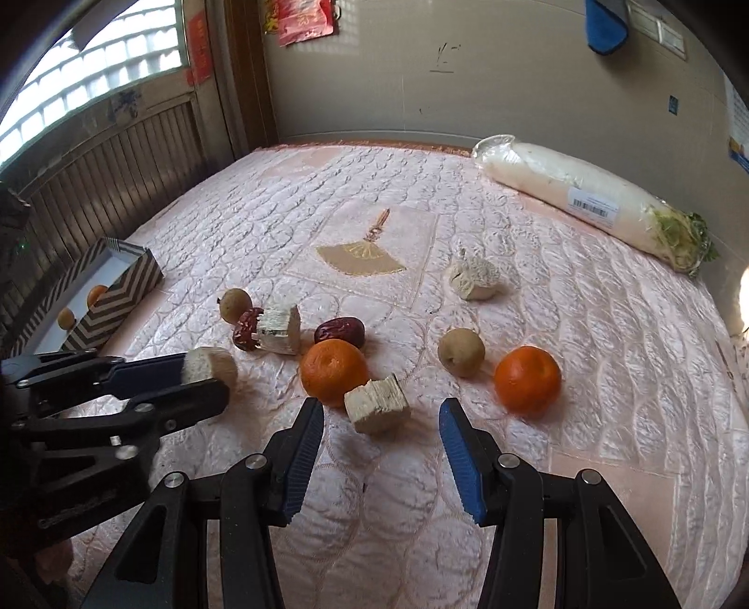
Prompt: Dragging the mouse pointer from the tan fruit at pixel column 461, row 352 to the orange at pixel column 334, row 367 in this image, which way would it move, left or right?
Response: left

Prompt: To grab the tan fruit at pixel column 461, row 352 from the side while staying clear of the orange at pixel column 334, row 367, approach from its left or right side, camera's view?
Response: right

